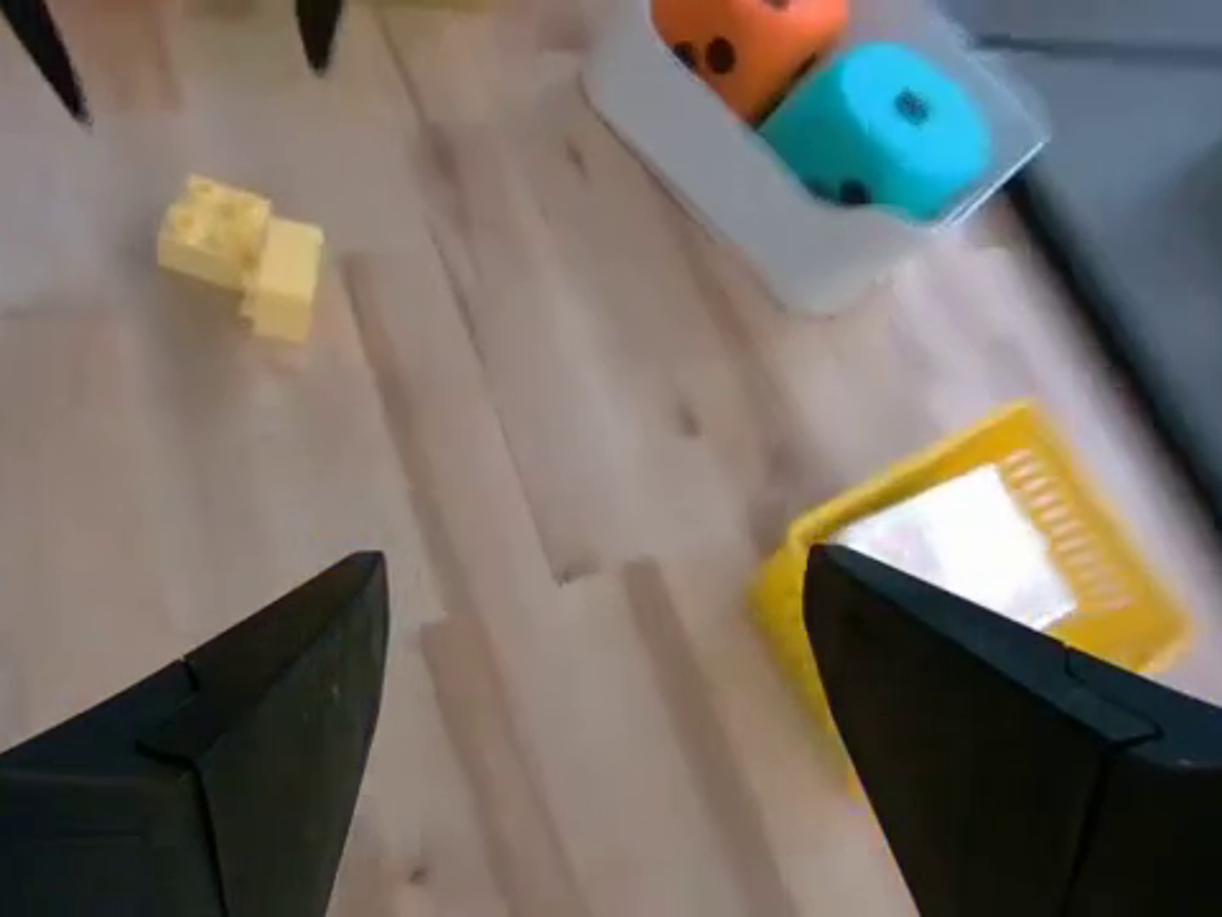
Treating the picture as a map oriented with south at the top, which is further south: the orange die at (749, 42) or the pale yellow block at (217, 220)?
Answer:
The orange die.
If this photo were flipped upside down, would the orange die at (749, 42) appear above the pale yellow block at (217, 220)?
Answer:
No.
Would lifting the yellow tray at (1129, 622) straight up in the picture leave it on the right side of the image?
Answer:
Yes.
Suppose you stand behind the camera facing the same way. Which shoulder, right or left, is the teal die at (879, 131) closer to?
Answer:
Right.
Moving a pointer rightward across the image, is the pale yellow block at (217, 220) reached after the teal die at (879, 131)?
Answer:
No.
